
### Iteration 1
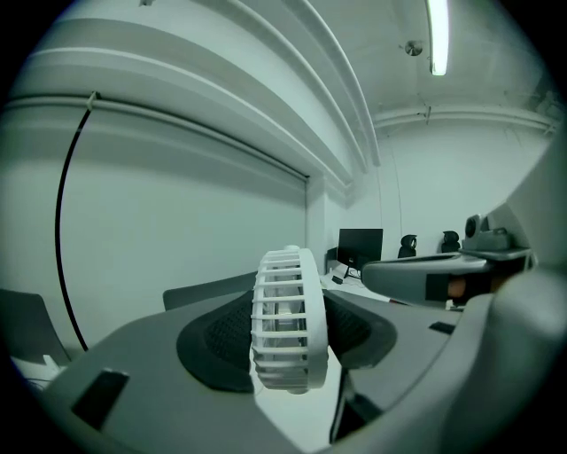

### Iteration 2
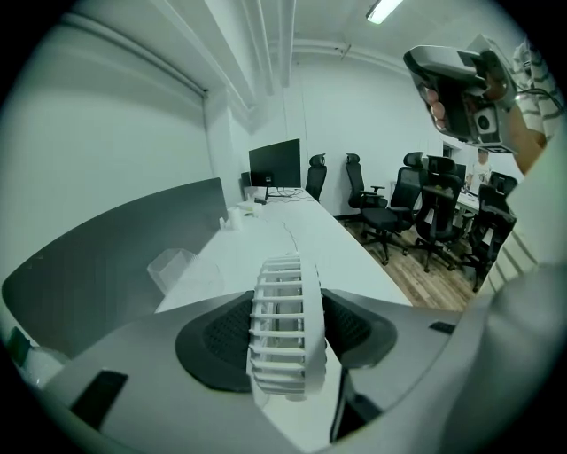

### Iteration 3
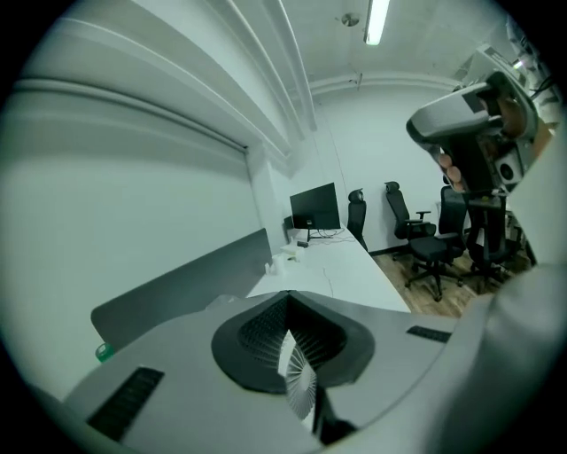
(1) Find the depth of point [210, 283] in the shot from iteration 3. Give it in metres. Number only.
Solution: 0.37
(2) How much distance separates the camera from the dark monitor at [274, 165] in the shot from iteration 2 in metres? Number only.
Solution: 1.04
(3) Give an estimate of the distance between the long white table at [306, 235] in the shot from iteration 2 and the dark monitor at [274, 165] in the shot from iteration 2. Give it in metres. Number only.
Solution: 0.76
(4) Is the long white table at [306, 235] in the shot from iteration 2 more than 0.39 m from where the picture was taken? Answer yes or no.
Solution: Yes
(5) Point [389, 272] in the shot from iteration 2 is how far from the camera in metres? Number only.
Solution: 1.10
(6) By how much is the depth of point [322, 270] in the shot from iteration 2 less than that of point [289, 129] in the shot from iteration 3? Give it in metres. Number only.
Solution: 1.66
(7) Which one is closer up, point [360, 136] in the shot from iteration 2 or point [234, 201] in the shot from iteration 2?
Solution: point [234, 201] in the shot from iteration 2
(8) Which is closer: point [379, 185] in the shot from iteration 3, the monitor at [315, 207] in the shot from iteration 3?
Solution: monitor at [315, 207] in the shot from iteration 3
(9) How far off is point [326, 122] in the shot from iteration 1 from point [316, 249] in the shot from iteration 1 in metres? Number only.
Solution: 1.39
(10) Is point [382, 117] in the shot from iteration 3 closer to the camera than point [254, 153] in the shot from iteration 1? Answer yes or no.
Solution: No
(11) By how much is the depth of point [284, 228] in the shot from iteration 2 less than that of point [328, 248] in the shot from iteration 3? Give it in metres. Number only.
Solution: 0.32
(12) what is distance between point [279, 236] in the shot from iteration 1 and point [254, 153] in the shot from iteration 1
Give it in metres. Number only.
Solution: 0.65
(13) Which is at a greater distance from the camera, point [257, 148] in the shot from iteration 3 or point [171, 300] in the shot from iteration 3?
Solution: point [257, 148] in the shot from iteration 3
